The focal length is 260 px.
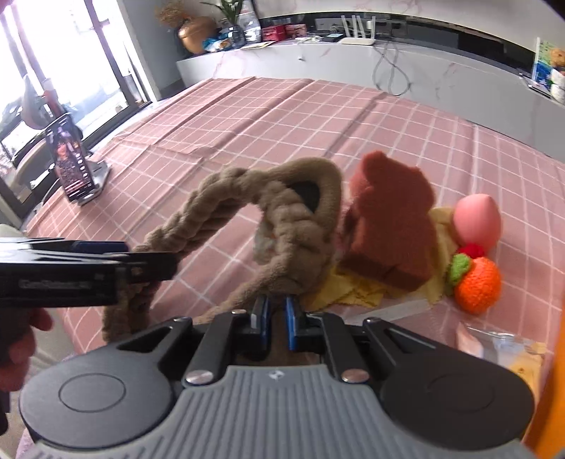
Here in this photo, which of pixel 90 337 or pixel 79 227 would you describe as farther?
pixel 79 227

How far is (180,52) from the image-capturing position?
1892mm

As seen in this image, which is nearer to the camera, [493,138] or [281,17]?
[493,138]

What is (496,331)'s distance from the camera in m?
0.152

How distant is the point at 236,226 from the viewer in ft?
0.916

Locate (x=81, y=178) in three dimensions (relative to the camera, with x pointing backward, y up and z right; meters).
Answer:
(-0.369, 0.108, -0.356)

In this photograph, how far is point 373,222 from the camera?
0.177 m

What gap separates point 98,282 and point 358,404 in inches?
4.57

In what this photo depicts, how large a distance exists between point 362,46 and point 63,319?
156.7 cm

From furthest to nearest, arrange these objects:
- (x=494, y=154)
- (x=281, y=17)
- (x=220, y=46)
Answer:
(x=220, y=46) → (x=281, y=17) → (x=494, y=154)

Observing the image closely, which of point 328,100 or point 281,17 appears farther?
point 281,17

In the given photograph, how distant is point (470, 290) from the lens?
0.155 metres

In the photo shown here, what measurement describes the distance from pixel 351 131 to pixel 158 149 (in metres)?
0.348

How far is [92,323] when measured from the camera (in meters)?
0.235

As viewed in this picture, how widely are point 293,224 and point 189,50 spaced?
2386 mm

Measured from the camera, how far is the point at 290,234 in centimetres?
16.6

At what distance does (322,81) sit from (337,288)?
1.628 feet

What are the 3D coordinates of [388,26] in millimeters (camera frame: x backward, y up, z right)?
(-1041, 1205, 623)

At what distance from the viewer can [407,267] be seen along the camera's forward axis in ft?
0.533

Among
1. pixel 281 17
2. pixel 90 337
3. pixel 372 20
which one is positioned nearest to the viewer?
pixel 90 337

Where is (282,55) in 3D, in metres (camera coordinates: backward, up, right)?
(-1.382, 1.159, 0.019)

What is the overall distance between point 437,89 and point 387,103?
3.323 ft

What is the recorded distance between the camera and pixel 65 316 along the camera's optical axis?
248 mm
